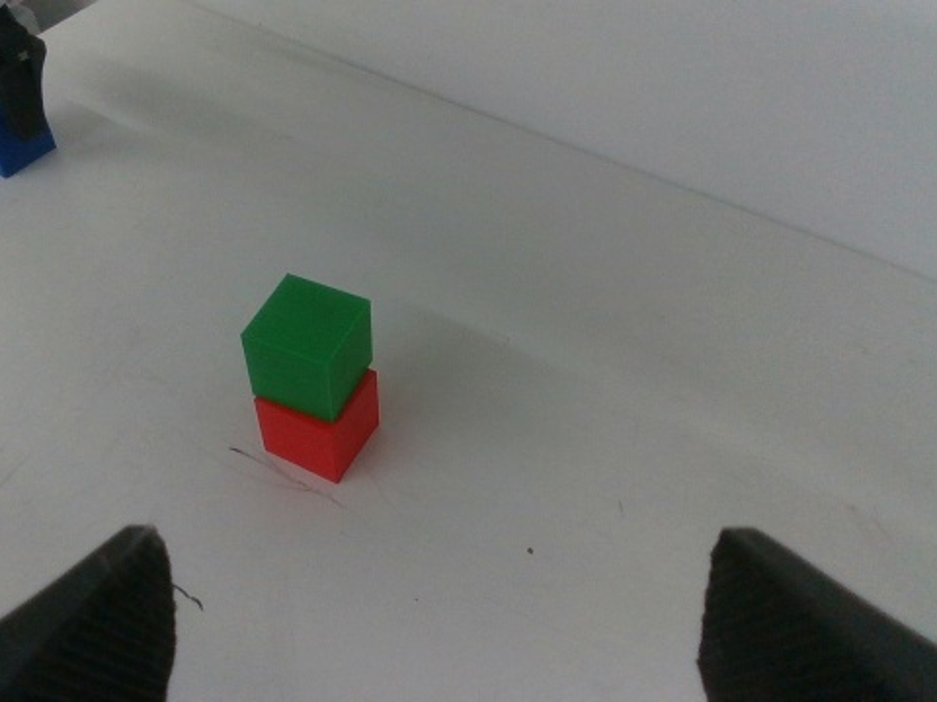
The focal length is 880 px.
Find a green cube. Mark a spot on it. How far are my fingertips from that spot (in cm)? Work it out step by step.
Where the fingertips would meet: pixel (445, 584), depth ≈ 11.9 cm
Green cube: pixel (307, 332), depth ≈ 45.0 cm
Forward = object depth − fingertip depth = 45.0 − 11.9 = 33.1 cm
Right of the fingertips ≈ -5.2 cm
Down from the fingertips ≈ -4.0 cm
Straight-line distance = √(forward² + right² + down²) = √(33.1² + (-5.2)² + (-4.0)²) = 33.7 cm
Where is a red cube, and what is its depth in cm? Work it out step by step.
Location: (311, 441)
Edge pixels: (265, 448), (377, 420)
Size in pixels = √((377 − 265)² + (448 − 420)²) = 115 px
Real size ≈ 6.8 cm
Depth = focal length × real size / size in pixels = 880 × 6.8 / 115 = 52.0 cm
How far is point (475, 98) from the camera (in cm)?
74.6
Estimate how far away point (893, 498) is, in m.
0.51
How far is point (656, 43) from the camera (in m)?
0.63
